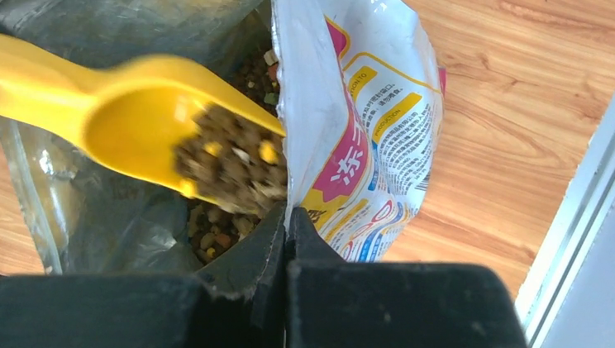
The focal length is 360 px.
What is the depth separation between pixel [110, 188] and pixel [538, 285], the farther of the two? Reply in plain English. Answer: That's about 0.243 metres.
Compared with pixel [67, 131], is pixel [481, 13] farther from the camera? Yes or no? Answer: yes
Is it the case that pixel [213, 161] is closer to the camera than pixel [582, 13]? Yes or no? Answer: yes
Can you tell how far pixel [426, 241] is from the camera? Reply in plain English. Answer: That's 0.420 metres.
